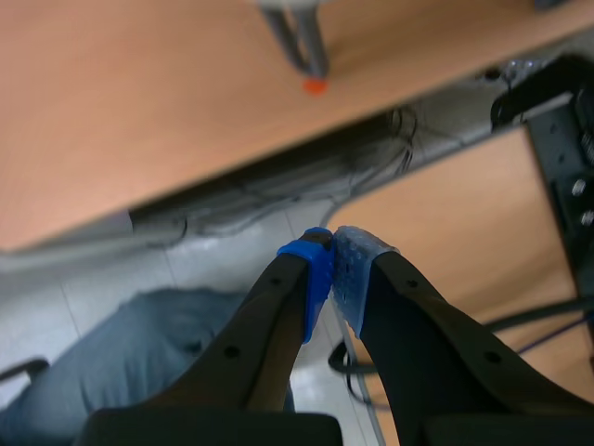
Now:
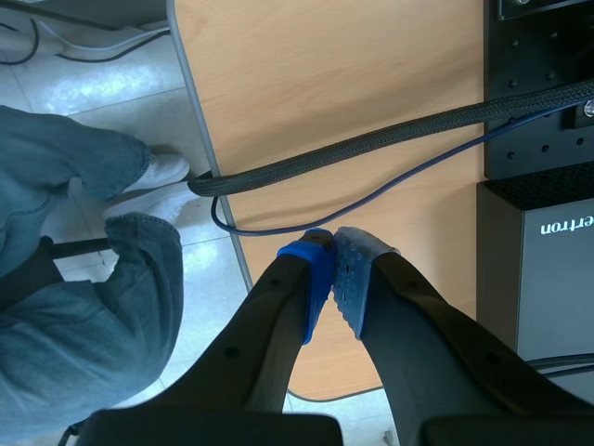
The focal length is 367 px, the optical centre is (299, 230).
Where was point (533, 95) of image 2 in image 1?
out of view
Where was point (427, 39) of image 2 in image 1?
[513, 248]
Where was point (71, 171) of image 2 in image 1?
[207, 331]
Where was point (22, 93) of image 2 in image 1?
[168, 265]
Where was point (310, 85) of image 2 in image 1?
hidden
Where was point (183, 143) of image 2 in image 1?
hidden
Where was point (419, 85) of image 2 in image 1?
[513, 282]
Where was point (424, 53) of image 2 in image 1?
[512, 258]
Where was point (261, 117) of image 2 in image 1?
hidden
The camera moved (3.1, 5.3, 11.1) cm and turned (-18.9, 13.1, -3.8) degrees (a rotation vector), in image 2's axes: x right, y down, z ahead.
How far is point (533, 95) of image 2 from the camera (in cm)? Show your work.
Same point in image 1: out of view, so can't triangulate
Estimated depth ≈ 26.4 cm
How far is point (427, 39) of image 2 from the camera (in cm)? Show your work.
Same point in image 1: (513, 248)
Lens distortion: small
With the camera's turn undone = (513, 248) rotated by (18.9, -13.1, 3.8) degrees = (419, 139)
Disparity in y = 139 − 39 = 100 px
Pixels from centre = 139 − 230 = -91 px
Depth = (focal length × move down − pixels from centre × move ahead) ÷ disparity = (367 × 5.3 − (-91) × 11.1) ÷ 100 = (1945.1 − (-1010.1)) ÷ 100 = 2955.2 ÷ 100 = 29.6 cm
